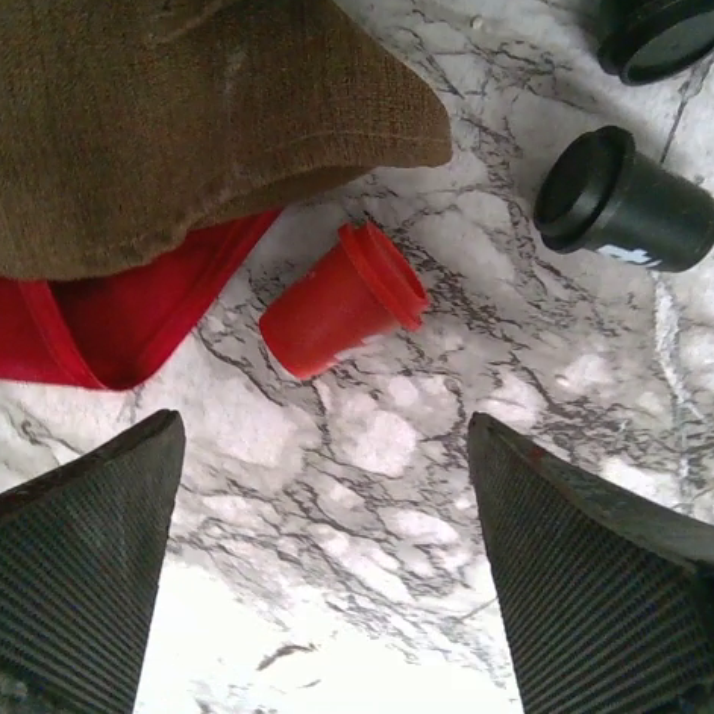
1. If the goal is to get the black coffee capsule at (x=608, y=199) farther from the photo's vertical midline, should I tap its left or right side?
left
2. Which direction of camera yaw, right or left, would bring the brown cloth at (x=43, y=134) closer to the middle of the image?
left
3. Moving the brown cloth at (x=43, y=134) which way, left or right, would make it more off-centre in the picture?
left
